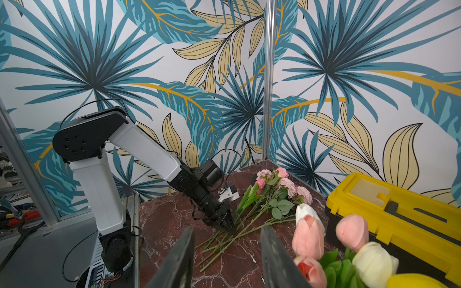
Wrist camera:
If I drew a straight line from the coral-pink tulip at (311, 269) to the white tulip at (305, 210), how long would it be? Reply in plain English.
approx 9.1 cm
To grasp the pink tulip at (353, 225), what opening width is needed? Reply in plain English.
Maybe 4.0 cm.
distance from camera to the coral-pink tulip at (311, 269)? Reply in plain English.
The coral-pink tulip at (311, 269) sits about 15.3 cm away.
